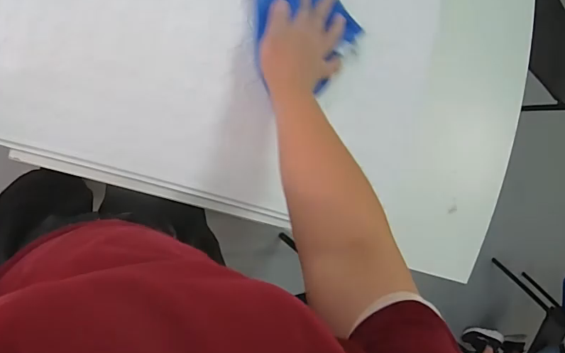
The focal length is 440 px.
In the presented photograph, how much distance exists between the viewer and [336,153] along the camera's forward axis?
16.68 inches

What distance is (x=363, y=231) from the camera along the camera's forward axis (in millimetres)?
370

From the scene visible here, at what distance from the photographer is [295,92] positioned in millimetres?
451

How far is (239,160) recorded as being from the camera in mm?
519

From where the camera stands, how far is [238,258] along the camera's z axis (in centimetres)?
98.7
